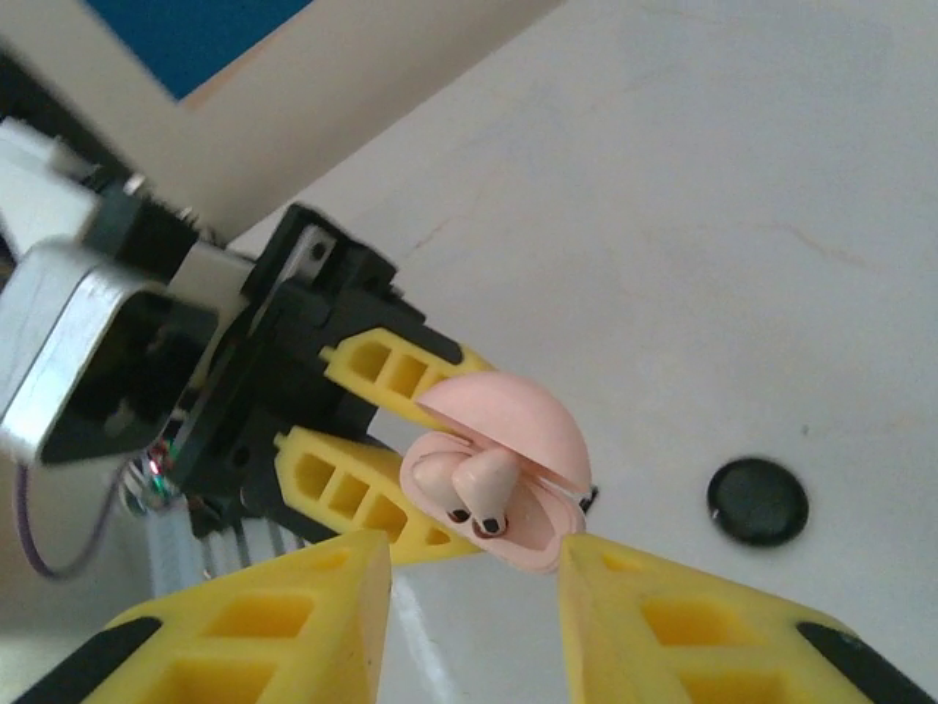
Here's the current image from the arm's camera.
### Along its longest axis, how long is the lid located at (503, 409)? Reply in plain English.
In the real world, the longest dimension of the lid located at (503, 409) is about 3.7cm.

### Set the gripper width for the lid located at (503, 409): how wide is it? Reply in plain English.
A gripper closing on the lid located at (503, 409) needs an opening of about 1.6cm.

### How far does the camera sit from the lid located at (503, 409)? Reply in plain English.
The picture puts the lid located at (503, 409) at a depth of 12.7cm.

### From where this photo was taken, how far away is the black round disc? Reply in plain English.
From the lens, the black round disc is about 30.3cm away.

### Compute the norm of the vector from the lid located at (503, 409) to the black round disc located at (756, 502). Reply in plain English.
Going straight from the lid located at (503, 409) to the black round disc located at (756, 502) covers 23.8cm.

